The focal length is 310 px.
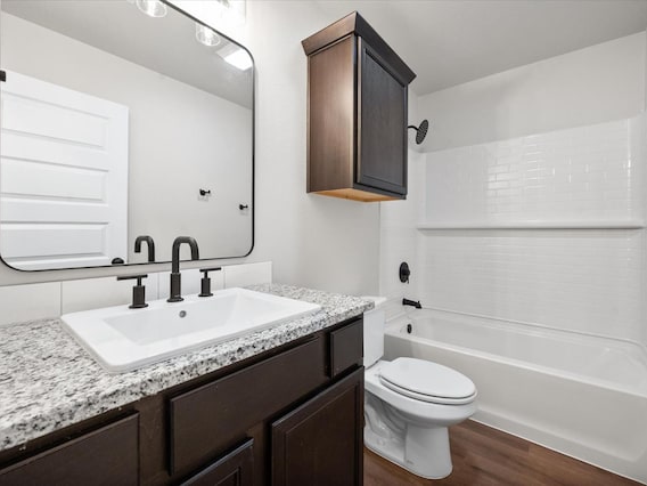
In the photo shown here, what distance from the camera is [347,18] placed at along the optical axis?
4.86 feet

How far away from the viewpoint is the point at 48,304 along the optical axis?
0.91 metres

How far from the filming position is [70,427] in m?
0.47

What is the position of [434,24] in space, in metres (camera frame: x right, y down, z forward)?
(0.70, -1.38, 1.96)

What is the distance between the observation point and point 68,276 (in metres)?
0.96

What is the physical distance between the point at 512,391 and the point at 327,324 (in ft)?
5.15

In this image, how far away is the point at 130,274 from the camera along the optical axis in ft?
3.54

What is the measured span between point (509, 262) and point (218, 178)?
232 centimetres

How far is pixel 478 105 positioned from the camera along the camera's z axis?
266cm

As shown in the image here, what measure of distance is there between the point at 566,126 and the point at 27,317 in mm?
3165

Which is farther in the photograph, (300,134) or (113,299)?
(300,134)

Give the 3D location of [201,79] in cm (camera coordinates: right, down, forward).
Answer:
(-51, -68, 130)

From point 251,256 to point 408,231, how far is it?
176 centimetres

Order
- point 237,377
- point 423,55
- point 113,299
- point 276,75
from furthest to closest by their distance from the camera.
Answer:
point 423,55, point 276,75, point 113,299, point 237,377

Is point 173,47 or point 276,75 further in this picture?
point 276,75

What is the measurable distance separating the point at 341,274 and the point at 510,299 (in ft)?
4.91

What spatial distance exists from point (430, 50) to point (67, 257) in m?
2.48

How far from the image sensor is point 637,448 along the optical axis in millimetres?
1502

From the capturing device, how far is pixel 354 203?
6.93 ft

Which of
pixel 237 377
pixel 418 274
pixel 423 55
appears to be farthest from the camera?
pixel 418 274

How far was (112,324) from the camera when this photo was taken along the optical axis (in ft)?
2.86

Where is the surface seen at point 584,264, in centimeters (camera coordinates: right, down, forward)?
(187, 15, 221)

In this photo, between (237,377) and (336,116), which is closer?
(237,377)
